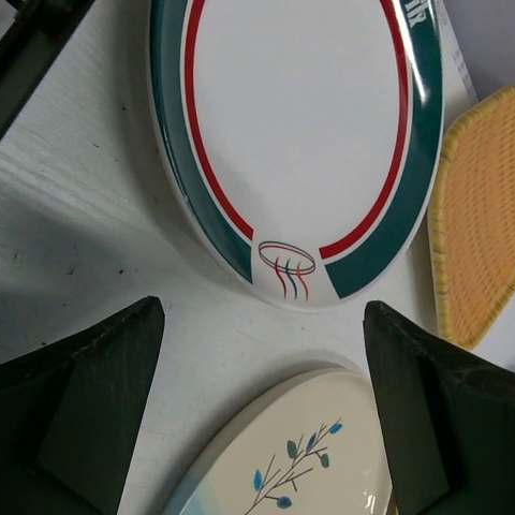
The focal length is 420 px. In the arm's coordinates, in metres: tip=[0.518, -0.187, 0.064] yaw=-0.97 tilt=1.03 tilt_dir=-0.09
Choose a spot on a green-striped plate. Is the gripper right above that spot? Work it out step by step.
Green-striped plate: at (295, 118)
Where the gripper would land: (187, 288)
Offset right in the image: about 0.063 m
Offset up in the image: about 0.077 m
Image right, in the arm's axes = (cos(yaw), sin(yaw)) = (cos(-0.97), sin(-0.97)) = (0.565, -0.825)
Image up, in the arm's axes = (-sin(yaw), cos(yaw)) = (0.825, 0.565)
Move = offset right * image right + offset up * image up = 0.063 * (0.565, -0.825) + 0.077 * (0.825, 0.565) = (0.099, -0.008) m
Goal = tip + move = (0.518, -0.187) + (0.099, -0.008) = (0.617, -0.195) m
Length of the move = sqrt(0.099^2 + (-0.008)^2) = 0.099 m
Lined up (within 0.02 m)? 0.099 >= 0.02, so no
